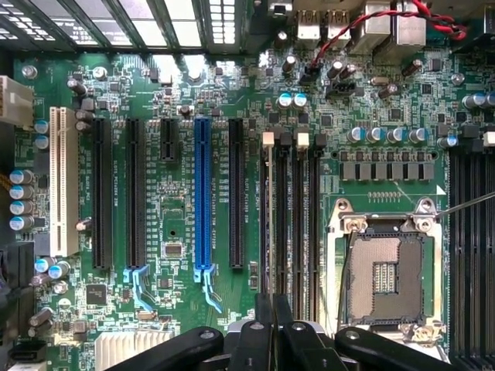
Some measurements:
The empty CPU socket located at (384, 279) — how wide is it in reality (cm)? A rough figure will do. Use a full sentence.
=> The span of the empty CPU socket located at (384, 279) from edge to edge is 5 cm.
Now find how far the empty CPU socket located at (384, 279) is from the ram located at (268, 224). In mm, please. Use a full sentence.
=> The real-world distance between the ram located at (268, 224) and the empty CPU socket located at (384, 279) is approximately 84 mm.
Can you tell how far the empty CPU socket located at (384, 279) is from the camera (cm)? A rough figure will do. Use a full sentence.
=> The z-distance from the camera to the empty CPU socket located at (384, 279) is 19 cm.
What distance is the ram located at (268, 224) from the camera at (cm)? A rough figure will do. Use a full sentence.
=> The ram located at (268, 224) sits 19 cm from the camera.
